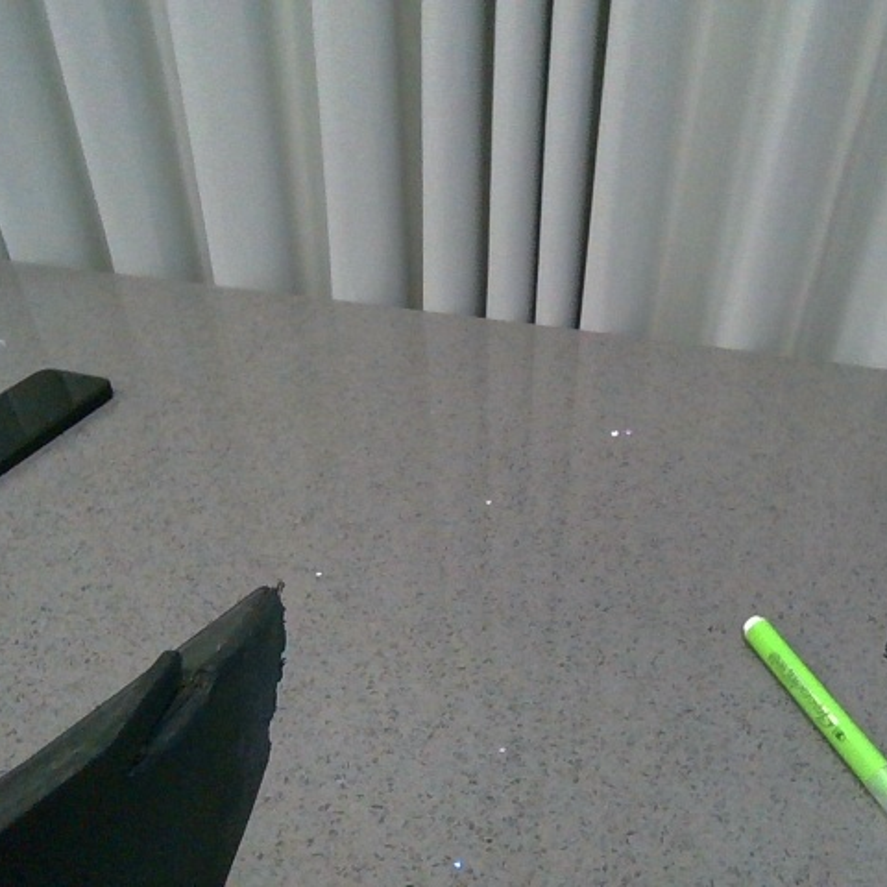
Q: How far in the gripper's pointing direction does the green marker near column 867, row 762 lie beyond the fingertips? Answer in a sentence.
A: The forward offset of the green marker near column 867, row 762 from the gripper's fingertips along the gripper's pointing direction is 0.140 metres.
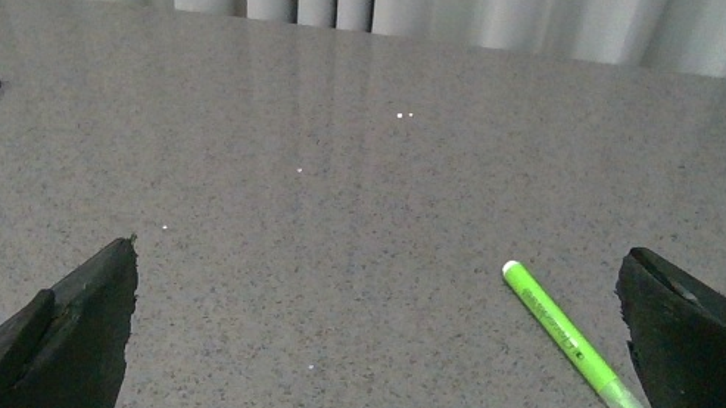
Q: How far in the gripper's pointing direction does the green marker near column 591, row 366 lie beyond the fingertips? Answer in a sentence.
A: The forward offset of the green marker near column 591, row 366 from the gripper's fingertips along the gripper's pointing direction is 0.147 metres.
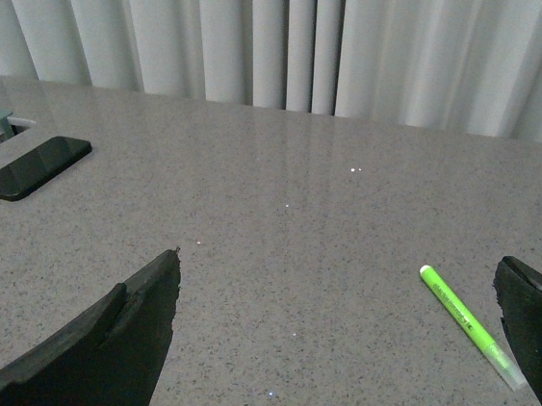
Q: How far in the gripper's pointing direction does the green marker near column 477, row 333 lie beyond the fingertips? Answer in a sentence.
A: The forward offset of the green marker near column 477, row 333 from the gripper's fingertips along the gripper's pointing direction is 0.147 metres.
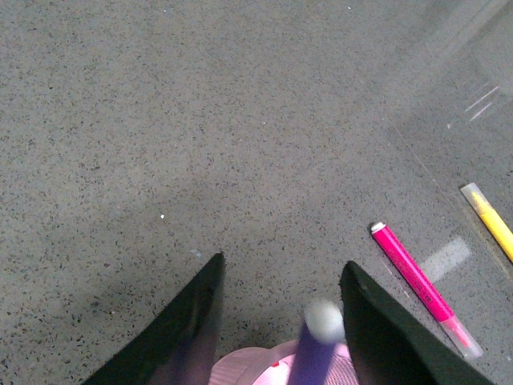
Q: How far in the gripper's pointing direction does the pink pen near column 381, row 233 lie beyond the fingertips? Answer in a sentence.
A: The forward offset of the pink pen near column 381, row 233 from the gripper's fingertips along the gripper's pointing direction is 0.151 metres.
